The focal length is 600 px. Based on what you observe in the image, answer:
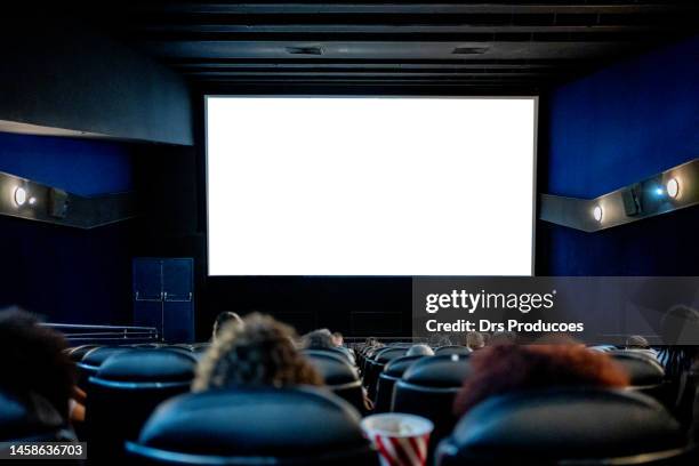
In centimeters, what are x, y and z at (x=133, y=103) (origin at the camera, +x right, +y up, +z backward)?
(-282, 169, -782)

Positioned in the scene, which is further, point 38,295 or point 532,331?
point 532,331

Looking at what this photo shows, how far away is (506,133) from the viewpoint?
32.0 feet

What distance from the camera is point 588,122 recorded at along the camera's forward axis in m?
9.02

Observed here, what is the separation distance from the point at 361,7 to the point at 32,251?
15.4 ft

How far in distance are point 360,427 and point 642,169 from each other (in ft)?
24.6

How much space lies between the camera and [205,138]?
10.0m

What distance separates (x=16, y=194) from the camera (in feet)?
21.1

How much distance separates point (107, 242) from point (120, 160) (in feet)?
4.64

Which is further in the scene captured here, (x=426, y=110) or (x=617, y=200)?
(x=426, y=110)

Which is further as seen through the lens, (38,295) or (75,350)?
(38,295)

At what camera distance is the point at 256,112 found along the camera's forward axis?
9.84 m

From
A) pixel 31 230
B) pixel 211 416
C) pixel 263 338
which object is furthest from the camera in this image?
pixel 31 230

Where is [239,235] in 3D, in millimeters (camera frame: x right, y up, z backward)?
(-1832, -47, -9977)

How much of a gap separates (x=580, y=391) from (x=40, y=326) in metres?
1.38

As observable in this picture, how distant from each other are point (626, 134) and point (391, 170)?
3.47m

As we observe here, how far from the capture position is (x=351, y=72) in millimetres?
9570

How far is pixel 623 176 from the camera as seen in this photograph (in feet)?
26.2

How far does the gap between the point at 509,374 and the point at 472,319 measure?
28.6 ft

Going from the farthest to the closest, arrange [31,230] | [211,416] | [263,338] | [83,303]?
1. [83,303]
2. [31,230]
3. [263,338]
4. [211,416]

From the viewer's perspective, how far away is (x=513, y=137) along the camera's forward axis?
974cm

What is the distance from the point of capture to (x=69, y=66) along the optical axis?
239 inches

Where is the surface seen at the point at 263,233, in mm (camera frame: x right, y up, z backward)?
(-1419, -9, -9875)
